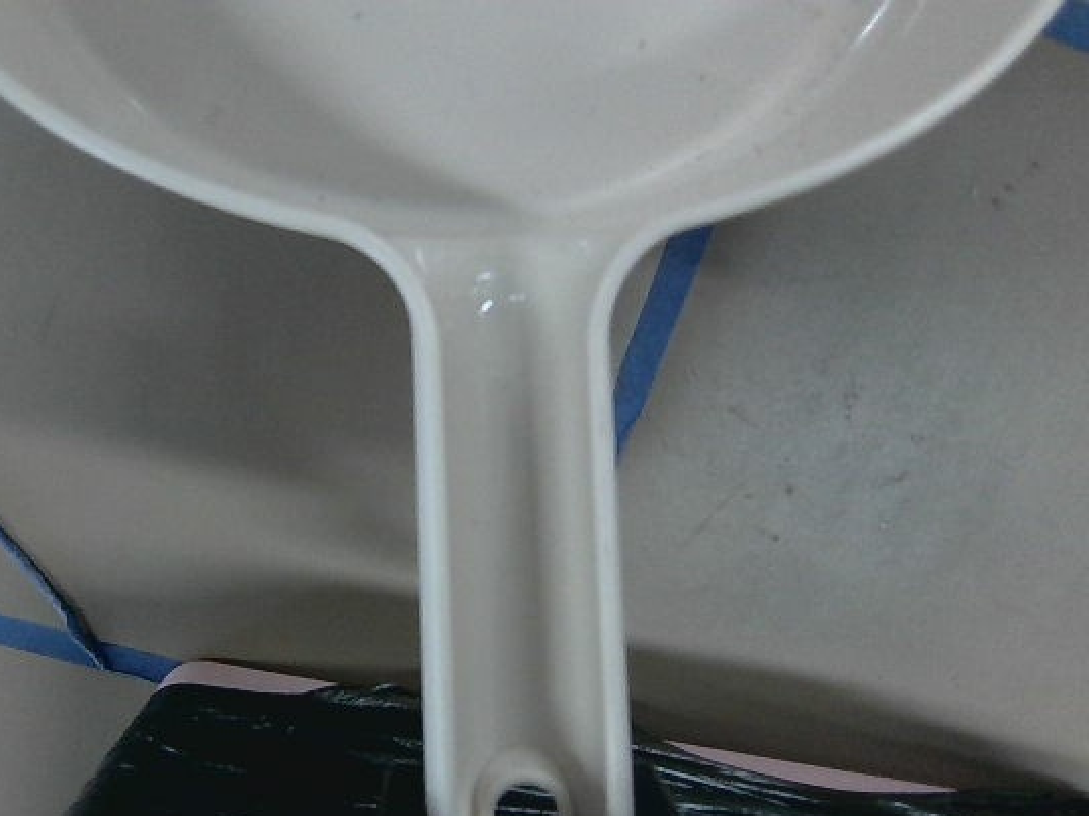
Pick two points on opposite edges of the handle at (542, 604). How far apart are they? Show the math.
Real size ~ 3.0 cm
Edge pixels: (424, 609), (620, 601)
Apparent size = sqrt((620 - 424)**2 + (609 - 601)**2) = 196 px
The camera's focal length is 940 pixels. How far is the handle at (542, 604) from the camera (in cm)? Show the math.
Depth = focal length * real size / apparent size = 940 * 3.0 / 196 = 14.4 cm
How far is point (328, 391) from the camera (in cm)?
25.1
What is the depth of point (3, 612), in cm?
26.8
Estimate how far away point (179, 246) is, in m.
0.24
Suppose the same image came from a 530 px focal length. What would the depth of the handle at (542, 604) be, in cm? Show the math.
Depth = focal length * real size / apparent size = 530 * 3.0 / 196 = 8.1 cm
